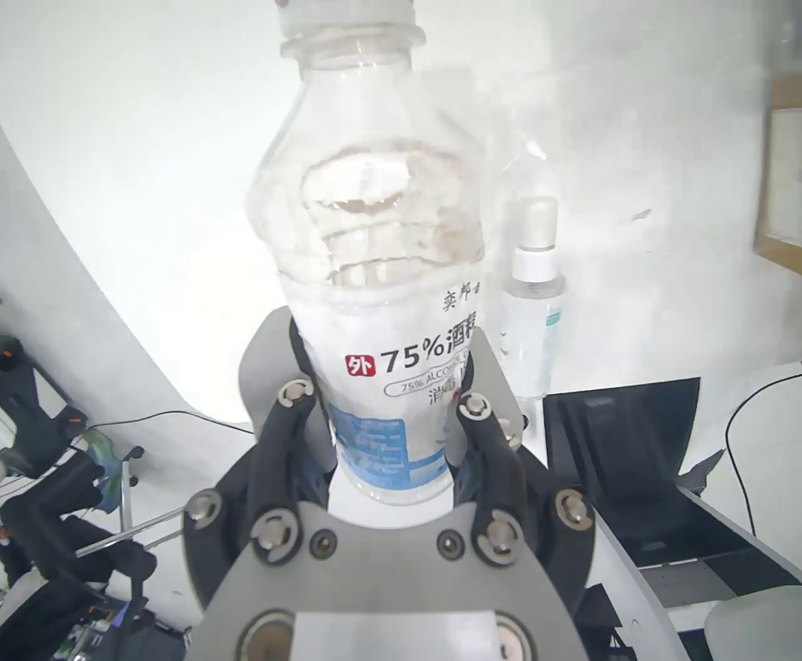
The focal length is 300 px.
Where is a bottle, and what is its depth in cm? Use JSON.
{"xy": [363, 203], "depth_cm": 6.2}
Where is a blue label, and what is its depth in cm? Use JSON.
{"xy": [374, 446], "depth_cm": 10.3}
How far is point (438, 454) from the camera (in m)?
0.11
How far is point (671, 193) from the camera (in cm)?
17.2
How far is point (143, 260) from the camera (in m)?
0.24
